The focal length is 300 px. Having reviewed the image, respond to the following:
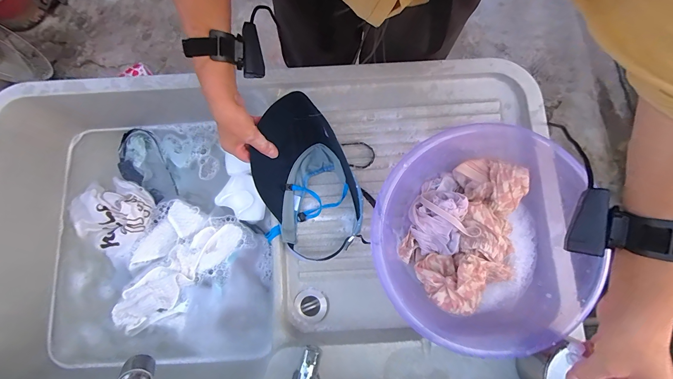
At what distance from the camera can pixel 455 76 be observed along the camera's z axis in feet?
1.788

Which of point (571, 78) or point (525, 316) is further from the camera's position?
point (571, 78)

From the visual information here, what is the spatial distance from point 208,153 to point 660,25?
2.253 ft

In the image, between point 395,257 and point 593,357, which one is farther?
point 395,257

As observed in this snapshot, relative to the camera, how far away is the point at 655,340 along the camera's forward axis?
0.277 m

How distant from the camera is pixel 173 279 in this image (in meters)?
0.602

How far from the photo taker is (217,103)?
1.374 feet

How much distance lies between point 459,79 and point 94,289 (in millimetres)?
838

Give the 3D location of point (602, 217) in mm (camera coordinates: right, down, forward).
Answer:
(270, 28, 304)

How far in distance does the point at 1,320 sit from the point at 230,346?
405mm

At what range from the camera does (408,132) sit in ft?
1.779

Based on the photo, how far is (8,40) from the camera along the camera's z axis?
169.3cm

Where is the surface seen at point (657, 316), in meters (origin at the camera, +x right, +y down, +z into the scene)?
(0.292, 0.116, 0.273)

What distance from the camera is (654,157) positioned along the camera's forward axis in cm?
26.9

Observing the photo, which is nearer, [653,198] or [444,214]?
[653,198]

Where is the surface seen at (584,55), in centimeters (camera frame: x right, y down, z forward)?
(109.8, -59.3, 133.1)

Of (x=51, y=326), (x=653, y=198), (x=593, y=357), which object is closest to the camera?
(x=653, y=198)

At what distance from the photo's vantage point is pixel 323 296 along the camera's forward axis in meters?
0.537

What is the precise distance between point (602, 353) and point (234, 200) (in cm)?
60.7

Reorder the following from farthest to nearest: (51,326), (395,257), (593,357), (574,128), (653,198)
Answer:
(574,128), (51,326), (395,257), (593,357), (653,198)

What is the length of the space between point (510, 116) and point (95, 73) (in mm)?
1984

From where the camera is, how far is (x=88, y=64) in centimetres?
161.2

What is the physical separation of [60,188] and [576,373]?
964mm
